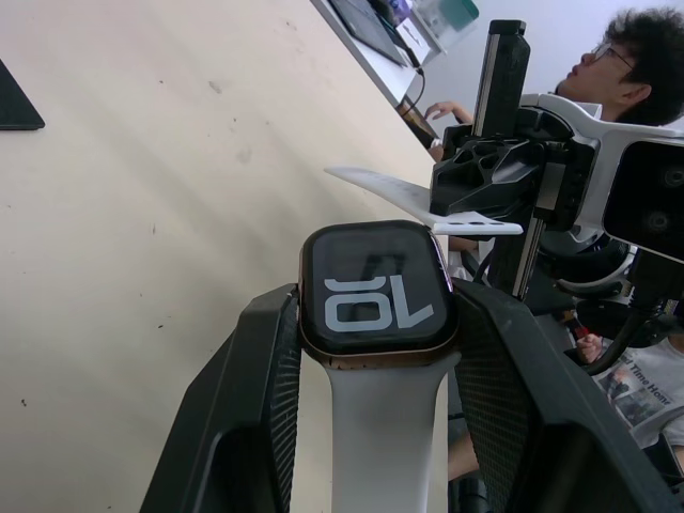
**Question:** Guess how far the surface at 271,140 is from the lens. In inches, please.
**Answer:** roughly 11.4 in

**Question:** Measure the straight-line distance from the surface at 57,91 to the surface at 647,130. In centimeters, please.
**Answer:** roughly 23.1 cm

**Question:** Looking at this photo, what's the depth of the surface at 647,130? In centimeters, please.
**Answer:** roughly 14.9 cm

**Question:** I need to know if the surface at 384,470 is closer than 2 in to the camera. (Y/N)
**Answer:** N

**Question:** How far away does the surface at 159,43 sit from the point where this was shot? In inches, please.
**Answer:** roughly 9.7 in

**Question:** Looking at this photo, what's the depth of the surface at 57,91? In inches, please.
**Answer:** roughly 6.8 in

